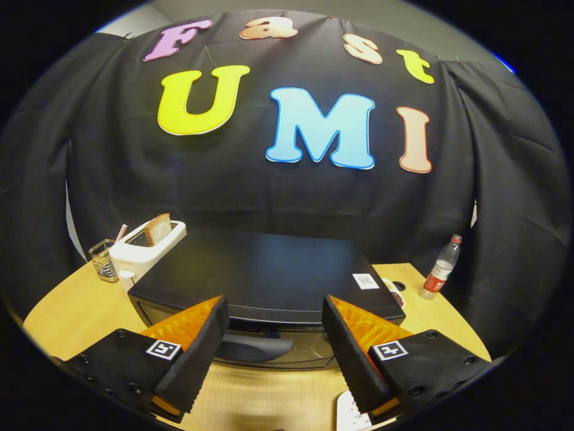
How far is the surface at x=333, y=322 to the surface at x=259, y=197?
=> 506 mm
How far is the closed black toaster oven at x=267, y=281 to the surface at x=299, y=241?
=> 141 mm
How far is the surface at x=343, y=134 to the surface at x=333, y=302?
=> 583 mm
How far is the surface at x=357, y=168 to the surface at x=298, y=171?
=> 192 mm
